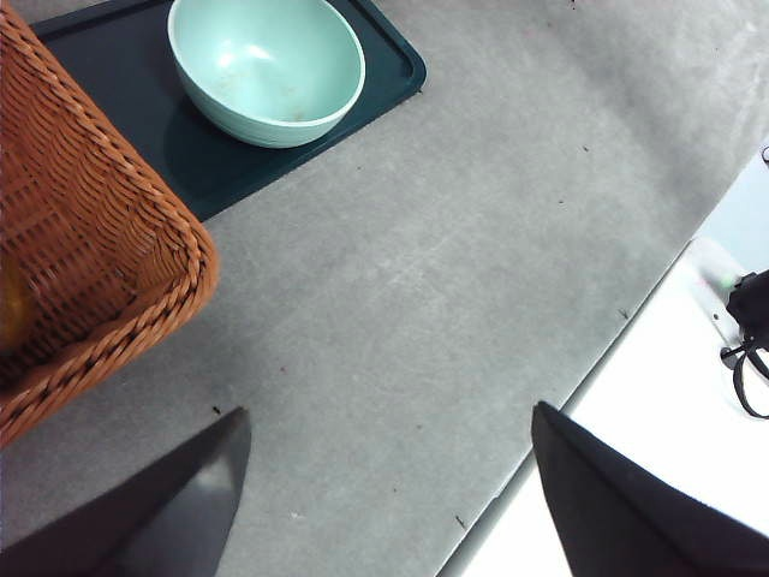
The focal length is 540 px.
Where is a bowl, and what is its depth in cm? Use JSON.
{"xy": [273, 69], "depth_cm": 39.7}
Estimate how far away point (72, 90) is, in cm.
27.7
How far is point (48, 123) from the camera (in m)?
0.286
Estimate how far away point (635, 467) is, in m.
0.091
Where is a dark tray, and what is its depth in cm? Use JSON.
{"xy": [111, 45], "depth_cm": 36.3}
